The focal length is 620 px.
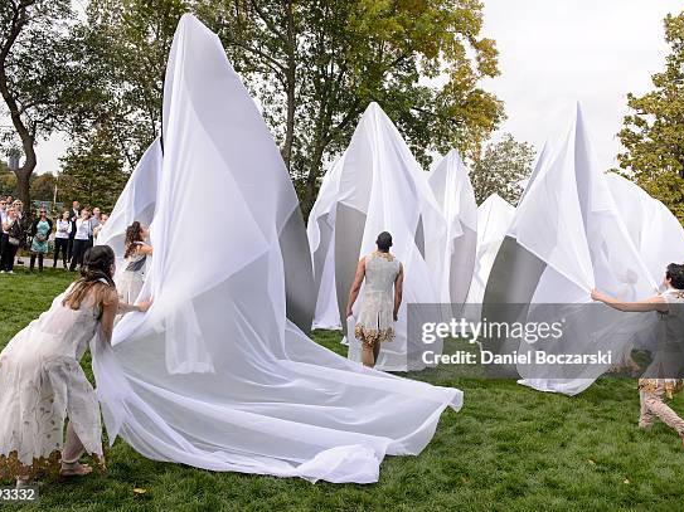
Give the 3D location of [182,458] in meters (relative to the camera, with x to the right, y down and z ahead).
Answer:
(-1.18, 1.50, 4.57)

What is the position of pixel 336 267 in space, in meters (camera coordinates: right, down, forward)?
(-0.08, 0.19, 10.32)

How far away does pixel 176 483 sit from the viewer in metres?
4.38

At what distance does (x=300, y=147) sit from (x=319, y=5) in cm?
602

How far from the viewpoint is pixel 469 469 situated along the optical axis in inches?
198

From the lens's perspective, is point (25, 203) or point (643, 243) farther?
point (25, 203)

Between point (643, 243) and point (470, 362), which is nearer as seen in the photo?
point (470, 362)

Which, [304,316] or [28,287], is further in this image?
[28,287]

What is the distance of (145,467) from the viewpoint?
4673 mm

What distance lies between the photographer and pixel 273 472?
457 cm

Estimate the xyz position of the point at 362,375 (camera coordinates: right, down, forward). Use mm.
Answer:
(183, 1084, 5599)

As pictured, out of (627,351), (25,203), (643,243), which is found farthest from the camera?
(25,203)

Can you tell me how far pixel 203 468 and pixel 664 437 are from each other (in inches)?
180

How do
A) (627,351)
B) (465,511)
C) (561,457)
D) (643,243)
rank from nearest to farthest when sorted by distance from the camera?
(465,511)
(561,457)
(627,351)
(643,243)

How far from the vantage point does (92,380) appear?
6.79 meters

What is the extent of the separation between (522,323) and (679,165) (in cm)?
1633

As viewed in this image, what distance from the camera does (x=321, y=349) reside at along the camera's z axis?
5.89m

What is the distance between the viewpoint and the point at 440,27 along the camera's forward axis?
800 inches

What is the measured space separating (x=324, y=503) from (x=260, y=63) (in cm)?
2226

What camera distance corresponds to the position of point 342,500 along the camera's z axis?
4.30m

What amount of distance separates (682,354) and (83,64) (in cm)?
2531

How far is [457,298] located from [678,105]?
13987 millimetres

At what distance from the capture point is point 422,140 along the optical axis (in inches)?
941
